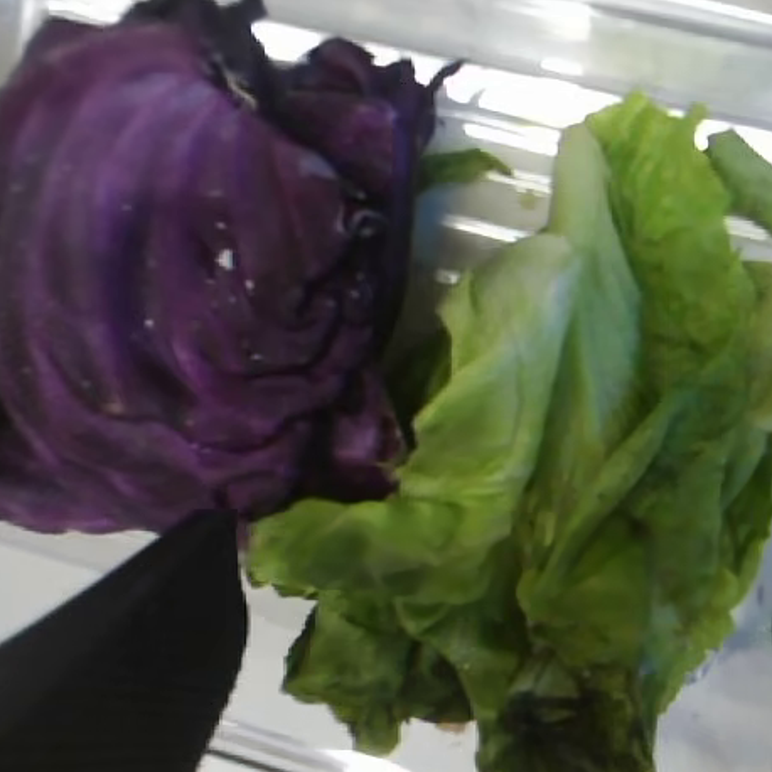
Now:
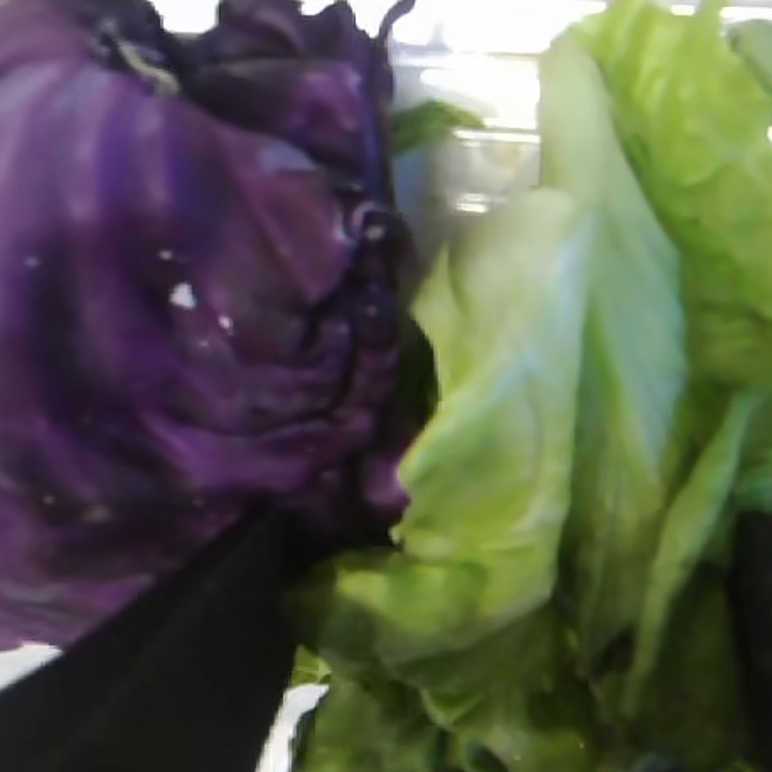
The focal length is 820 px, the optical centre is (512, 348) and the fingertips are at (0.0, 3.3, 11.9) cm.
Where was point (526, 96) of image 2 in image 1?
[548, 158]
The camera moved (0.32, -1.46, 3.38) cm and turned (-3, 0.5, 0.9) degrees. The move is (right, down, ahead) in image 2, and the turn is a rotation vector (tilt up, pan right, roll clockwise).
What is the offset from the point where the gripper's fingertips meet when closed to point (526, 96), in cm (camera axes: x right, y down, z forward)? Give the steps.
Same point in image 1: (548, 158)
Lens distortion: too large to triangulate
Estimated depth: about 12.9 cm
Right of the camera = (x - centre x) * depth / focal length = (526 - 512) * 12.9 / 820 = 0.2 cm
Down from the camera = (y - centre y) * depth / focal length = (96 - 348) * 12.9 / 820 = -4.0 cm
Offset = (right, down, depth) - fingertips = (0.2, -4.0, 12.9) - (0.0, 3.3, 11.9) = (0.2, -7.3, 1.0) cm
Between the fingers? no
